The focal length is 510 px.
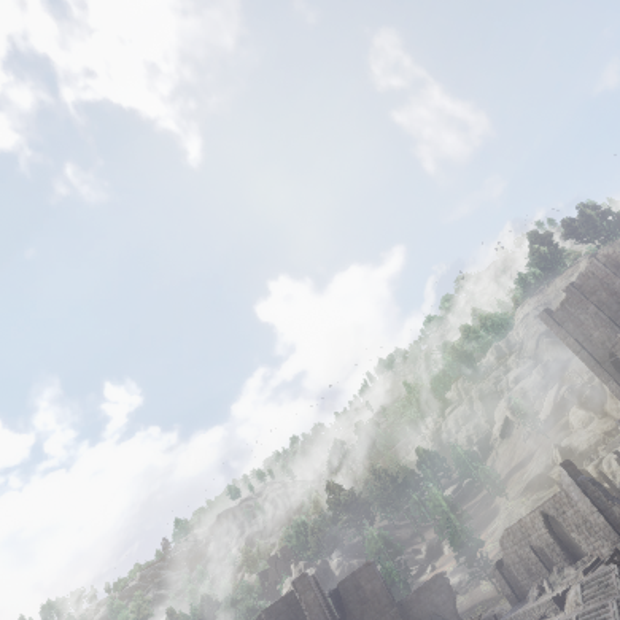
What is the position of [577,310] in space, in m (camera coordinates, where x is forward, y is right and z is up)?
(58.08, 30.20, 0.55)

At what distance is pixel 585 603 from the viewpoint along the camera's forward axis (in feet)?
126

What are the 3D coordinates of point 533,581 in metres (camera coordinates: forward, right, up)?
(47.88, 19.14, -22.42)

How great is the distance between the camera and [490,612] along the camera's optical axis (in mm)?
57189

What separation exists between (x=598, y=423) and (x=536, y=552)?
40500 millimetres

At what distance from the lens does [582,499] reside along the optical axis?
135 feet

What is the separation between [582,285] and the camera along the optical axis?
56670 millimetres

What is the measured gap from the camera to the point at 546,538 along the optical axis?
45494 mm

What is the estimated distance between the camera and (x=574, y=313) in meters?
58.5

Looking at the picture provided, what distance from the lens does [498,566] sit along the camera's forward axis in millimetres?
50893

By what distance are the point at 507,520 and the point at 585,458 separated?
15636 mm

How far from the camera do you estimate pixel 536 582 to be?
4701cm

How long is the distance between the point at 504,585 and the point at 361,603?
14600 millimetres

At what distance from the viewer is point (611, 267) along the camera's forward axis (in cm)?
5355

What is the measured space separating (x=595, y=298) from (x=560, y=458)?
117 feet

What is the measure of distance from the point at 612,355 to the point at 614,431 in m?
25.2

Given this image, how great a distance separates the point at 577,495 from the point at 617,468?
100ft

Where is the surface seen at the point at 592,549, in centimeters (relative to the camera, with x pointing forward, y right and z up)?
(4208, 2143, -1749)
